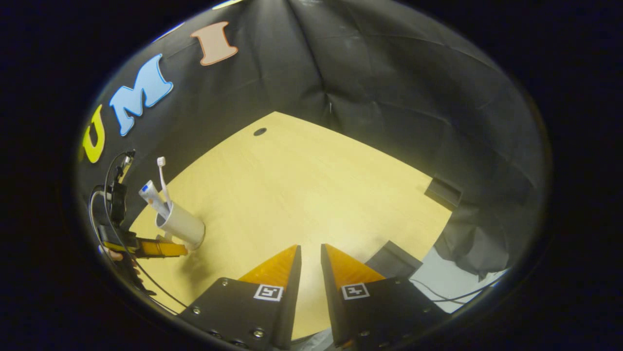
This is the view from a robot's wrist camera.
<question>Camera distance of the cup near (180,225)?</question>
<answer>248 millimeters</answer>
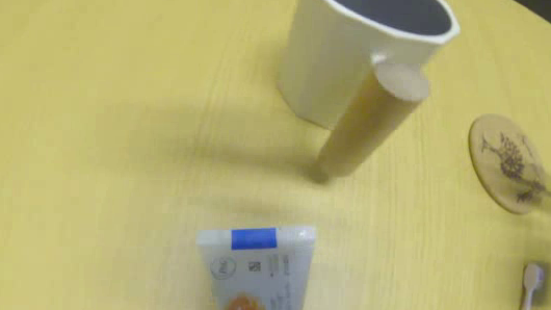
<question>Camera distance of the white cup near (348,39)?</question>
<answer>145 millimeters</answer>
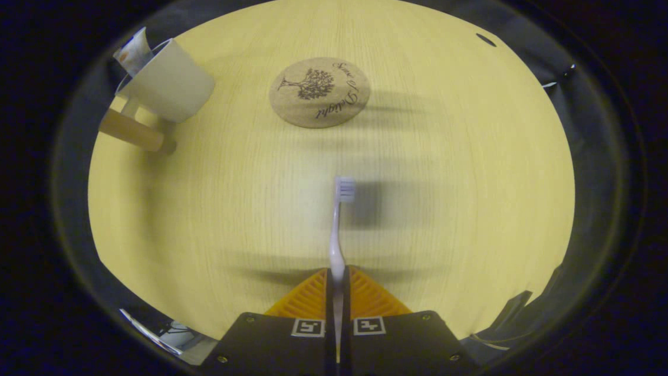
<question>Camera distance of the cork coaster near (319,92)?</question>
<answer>173 millimeters</answer>
